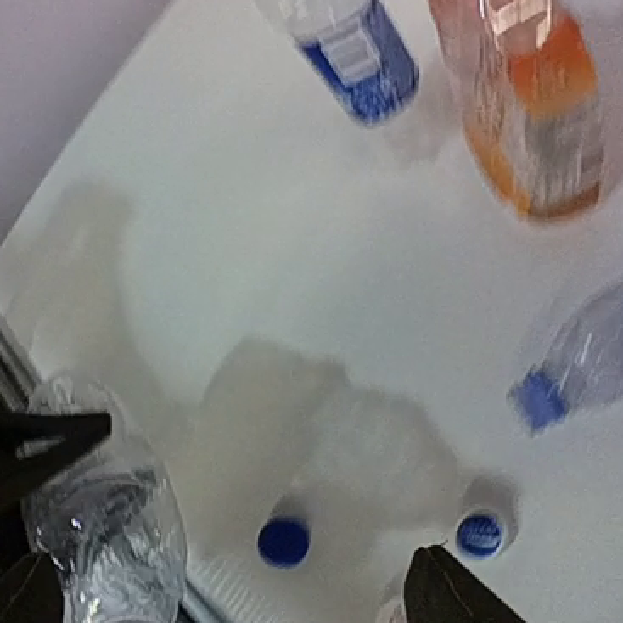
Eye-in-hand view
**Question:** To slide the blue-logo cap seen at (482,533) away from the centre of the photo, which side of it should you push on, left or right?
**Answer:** left

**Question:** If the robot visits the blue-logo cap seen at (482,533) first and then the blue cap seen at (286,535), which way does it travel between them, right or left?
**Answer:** left

